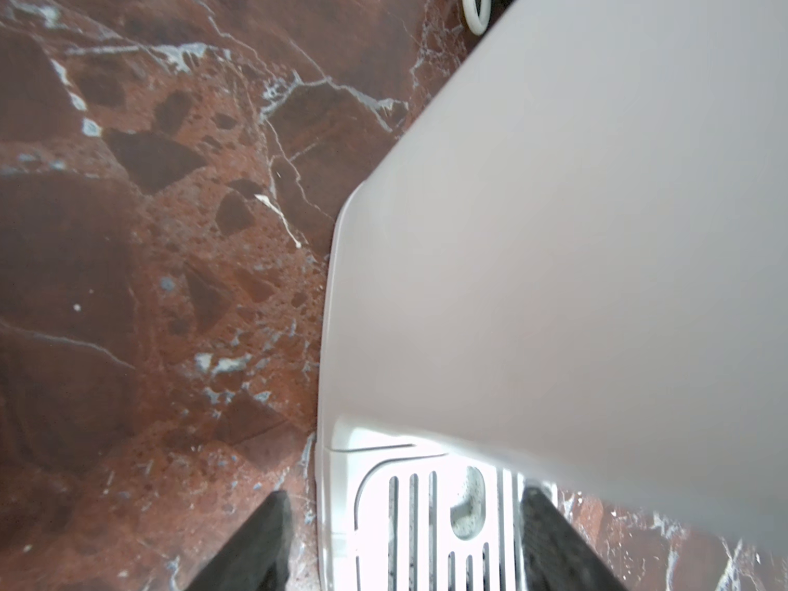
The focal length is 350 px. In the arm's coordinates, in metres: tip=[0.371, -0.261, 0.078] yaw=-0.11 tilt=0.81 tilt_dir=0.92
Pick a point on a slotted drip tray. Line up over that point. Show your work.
Slotted drip tray: pixel (427, 544)
Where the gripper would land: (342, 467)
Offset right in the picture: about 0.038 m
Offset up in the picture: about -0.033 m
Picture right, in the arm's axes = (cos(yaw), sin(yaw)) = (cos(-0.11), sin(-0.11)) = (0.994, -0.110)
Picture up, in the arm's axes = (-sin(yaw), cos(yaw)) = (0.110, 0.994)
Move = offset right * picture right + offset up * picture up = 0.038 * (0.994, -0.110) + (-0.033) * (0.110, 0.994) = (0.034, -0.037) m
New position = tip + move = (0.371, -0.261) + (0.034, -0.037) = (0.405, -0.298) m
Length of the move = sqrt(0.034^2 + (-0.037)^2) = 0.050 m
Lined up before moving (within 0.02 m)? 0.050 >= 0.02, so no
